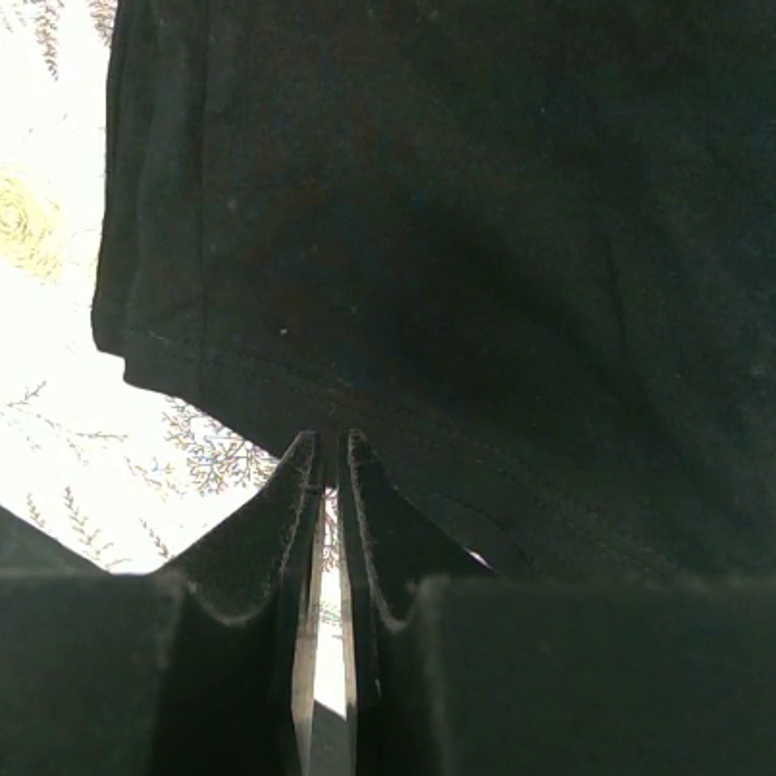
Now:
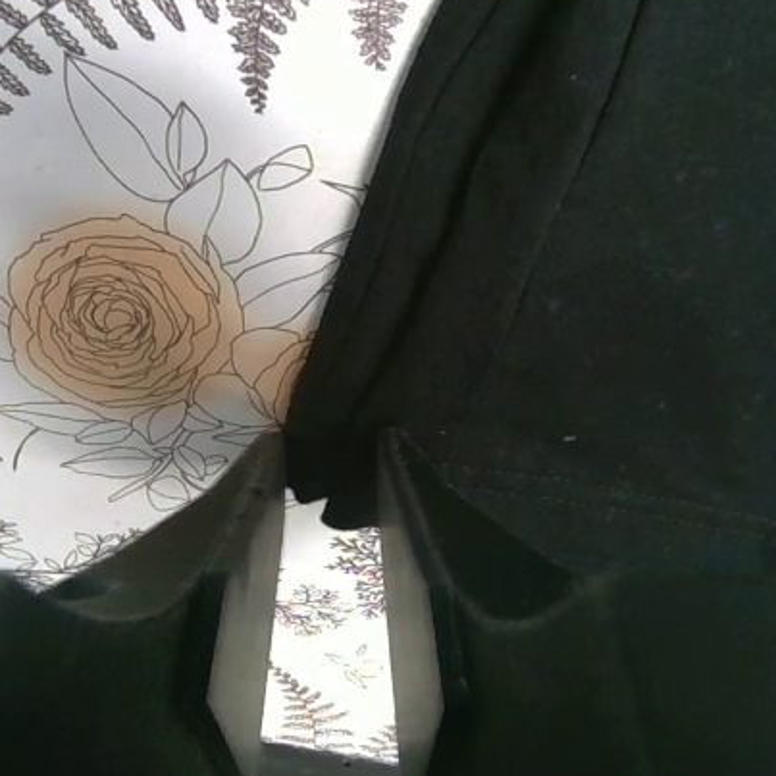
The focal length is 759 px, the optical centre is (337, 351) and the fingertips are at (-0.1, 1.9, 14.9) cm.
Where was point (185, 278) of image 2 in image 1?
[40, 194]
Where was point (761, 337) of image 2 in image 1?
[412, 248]
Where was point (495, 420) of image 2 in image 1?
[229, 311]
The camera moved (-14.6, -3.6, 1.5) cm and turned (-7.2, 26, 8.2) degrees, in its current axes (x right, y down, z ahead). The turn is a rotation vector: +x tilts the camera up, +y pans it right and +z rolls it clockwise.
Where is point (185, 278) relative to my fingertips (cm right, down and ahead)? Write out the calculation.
Same point in image 1: (40, 194)
Lens distortion: small
Without the rotation = (40, 194) rotated by (7.2, -26, -8.2) degrees = (-556, 102)
Disparity in x = -556 - 185 = -741 px
Pixels from centre = -556 - 337 = -893 px
Depth = (focal length * move right - pixels from centre * move ahead) / disparity = (759 * (-14.6) - (-893) * 1.5) / (-741) = (-11081.4 - (-1339.5)) / (-741) = -9741.9 / (-741) = 13.1 cm
Right of the camera = (x - centre x) * depth / focal length = (185 - 337) * 13.1 / 759 = -2.6 cm
Down from the camera = (y - centre y) * depth / focal length = (278 - 351) * 13.1 / 759 = -1.3 cm
From the fingertips = (right, down, depth) - fingertips = (-2.6, -1.3, 13.1) - (-0.1, 1.9, 14.9) = (-2.5, -3.2, -1.8) cm
Would the fingertips close on that exact spot? no
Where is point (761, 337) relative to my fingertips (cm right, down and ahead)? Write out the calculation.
Same point in image 1: (412, 248)
Lens distortion: small
Without the rotation = (412, 248) rotated by (7.2, -26, -8.2) degrees = (28, 153)
Disparity in x = 28 - 761 = -733 px
Pixels from centre = 28 - 337 = -309 px
Depth = (focal length * move right - pixels from centre * move ahead) / disparity = (759 * (-14.6) - (-309) * 1.5) / (-733) = (-11081.4 - (-463.5)) / (-733) = -10617.9 / (-733) = 14.5 cm
Right of the camera = (x - centre x) * depth / focal length = (761 - 337) * 14.5 / 759 = 8.1 cm
Down from the camera = (y - centre y) * depth / focal length = (337 - 351) * 14.5 / 759 = -0.3 cm
From the fingertips = (right, down, depth) - fingertips = (8.1, -0.3, 14.5) - (-0.1, 1.9, 14.9) = (8.2, -2.2, -0.4) cm
Would the fingertips close on that exact spot? no
